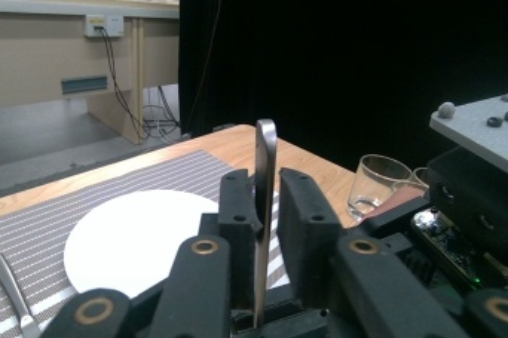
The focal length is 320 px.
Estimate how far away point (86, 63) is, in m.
1.414
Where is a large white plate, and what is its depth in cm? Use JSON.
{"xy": [127, 237], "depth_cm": 37.9}
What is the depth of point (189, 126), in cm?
164.0
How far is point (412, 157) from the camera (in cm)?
117.6
